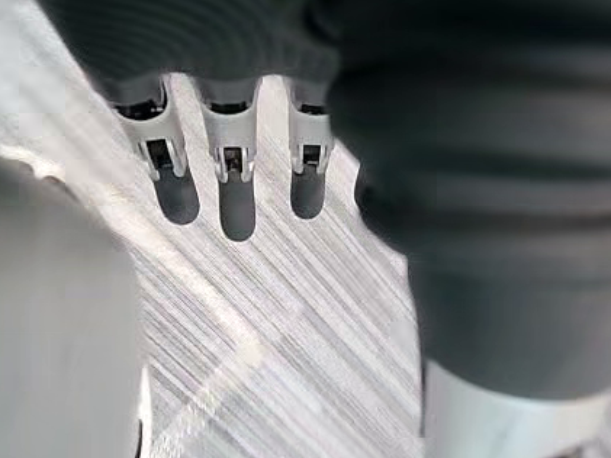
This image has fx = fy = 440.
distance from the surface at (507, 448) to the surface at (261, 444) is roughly 58.1 cm
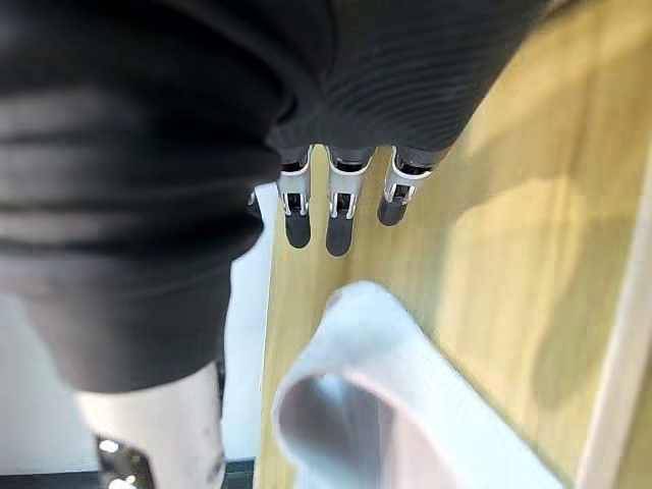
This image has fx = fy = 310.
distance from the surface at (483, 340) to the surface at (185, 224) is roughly 11.3 cm
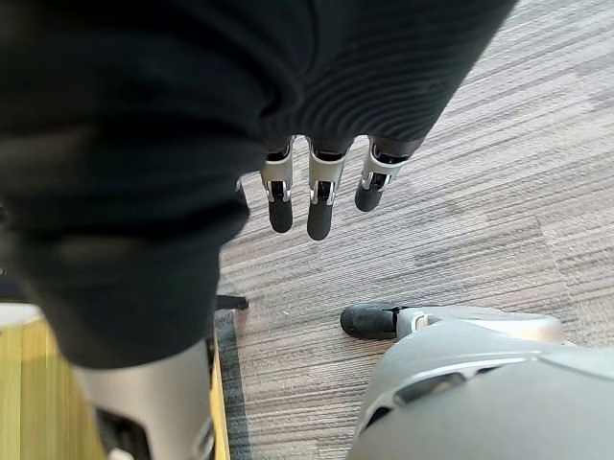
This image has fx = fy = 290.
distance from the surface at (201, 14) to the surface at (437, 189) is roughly 58.0 cm
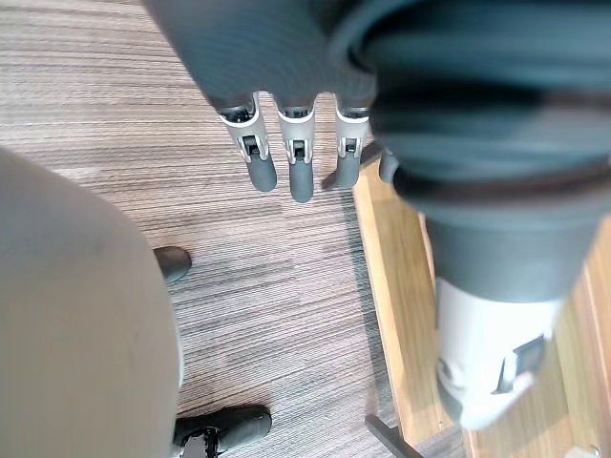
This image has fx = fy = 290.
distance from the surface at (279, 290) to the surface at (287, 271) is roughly 4.2 cm
